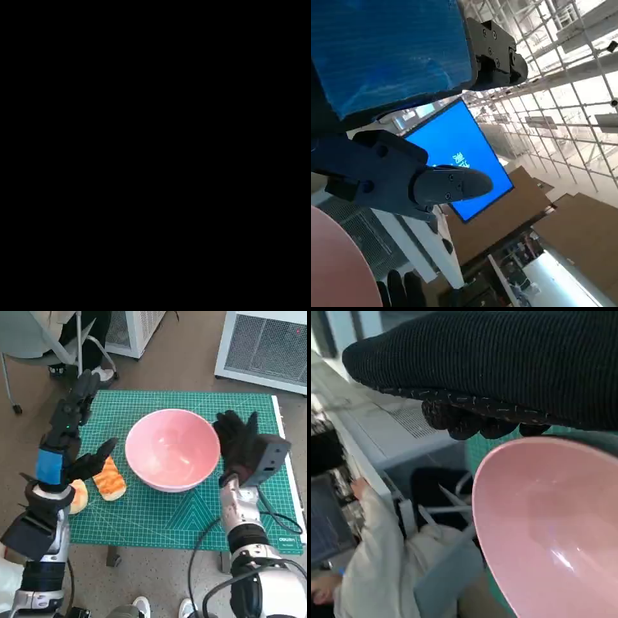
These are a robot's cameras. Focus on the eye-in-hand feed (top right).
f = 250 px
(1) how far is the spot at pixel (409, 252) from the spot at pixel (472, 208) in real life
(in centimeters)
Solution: 32.8 cm
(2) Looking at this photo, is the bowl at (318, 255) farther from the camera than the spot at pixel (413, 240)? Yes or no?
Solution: No
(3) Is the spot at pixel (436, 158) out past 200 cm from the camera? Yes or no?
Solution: No
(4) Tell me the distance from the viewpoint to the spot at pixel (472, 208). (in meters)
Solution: 1.127 m
